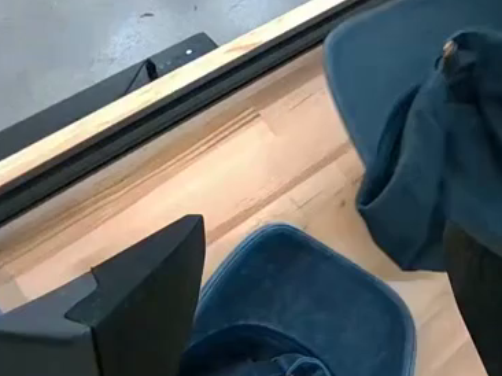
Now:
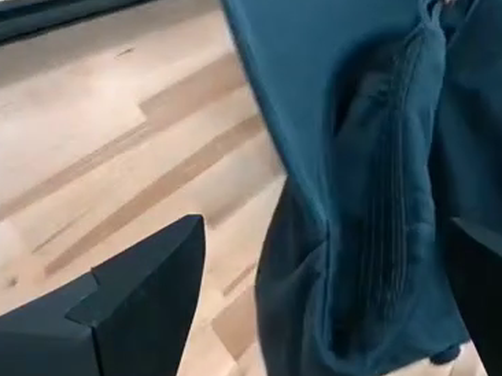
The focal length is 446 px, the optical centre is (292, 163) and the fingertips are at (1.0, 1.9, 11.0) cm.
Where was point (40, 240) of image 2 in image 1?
[355, 177]
